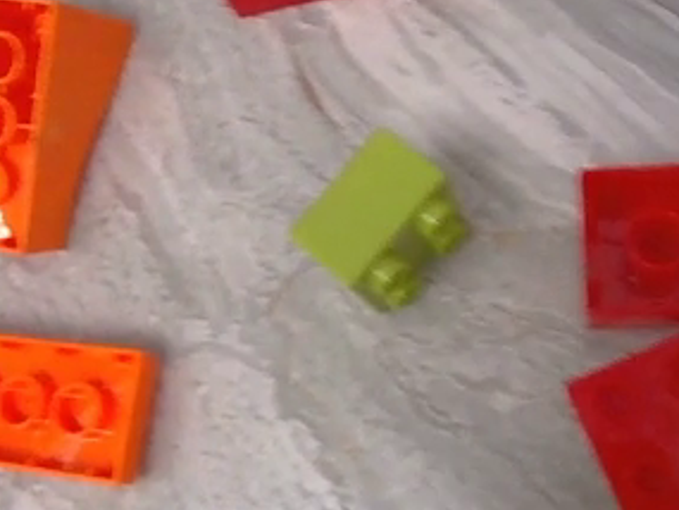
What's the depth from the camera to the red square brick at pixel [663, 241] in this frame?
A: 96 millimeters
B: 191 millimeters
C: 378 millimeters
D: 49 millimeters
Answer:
B
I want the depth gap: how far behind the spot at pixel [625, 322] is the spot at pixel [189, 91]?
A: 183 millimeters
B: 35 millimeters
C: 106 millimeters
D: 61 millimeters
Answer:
D
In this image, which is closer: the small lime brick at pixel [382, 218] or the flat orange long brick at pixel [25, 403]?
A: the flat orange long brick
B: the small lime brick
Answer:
B
